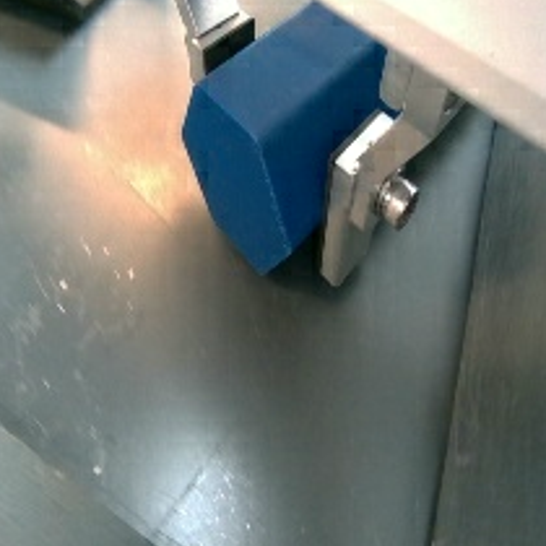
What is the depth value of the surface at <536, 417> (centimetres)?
About 9.9 centimetres

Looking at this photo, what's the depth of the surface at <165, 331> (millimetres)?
About 136 millimetres

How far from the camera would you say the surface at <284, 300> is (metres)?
About 0.141 metres

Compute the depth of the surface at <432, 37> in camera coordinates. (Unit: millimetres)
About 64 millimetres

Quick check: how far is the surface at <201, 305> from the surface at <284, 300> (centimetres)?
About 2.9 centimetres

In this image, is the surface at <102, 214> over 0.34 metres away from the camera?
No

